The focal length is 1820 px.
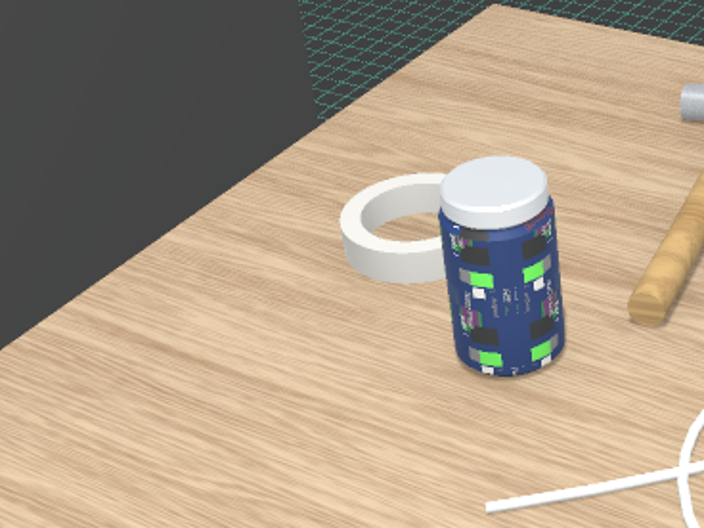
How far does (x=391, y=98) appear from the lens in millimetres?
1435

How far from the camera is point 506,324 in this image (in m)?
1.08

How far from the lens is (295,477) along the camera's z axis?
3.448ft

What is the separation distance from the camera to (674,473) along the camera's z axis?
998mm

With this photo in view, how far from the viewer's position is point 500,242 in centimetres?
104.6

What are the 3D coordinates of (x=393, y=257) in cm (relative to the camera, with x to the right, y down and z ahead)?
(2.7, -0.4, 119.8)

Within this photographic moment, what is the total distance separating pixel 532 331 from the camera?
3.552 ft

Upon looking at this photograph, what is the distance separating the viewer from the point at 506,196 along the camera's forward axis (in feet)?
3.44

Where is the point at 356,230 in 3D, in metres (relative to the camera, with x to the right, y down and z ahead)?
(0.003, -0.022, 1.226)

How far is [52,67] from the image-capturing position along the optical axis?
1.51 meters

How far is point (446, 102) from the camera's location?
141.7 cm

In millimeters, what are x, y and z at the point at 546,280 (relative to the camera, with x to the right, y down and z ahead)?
(114, 10, 1072)
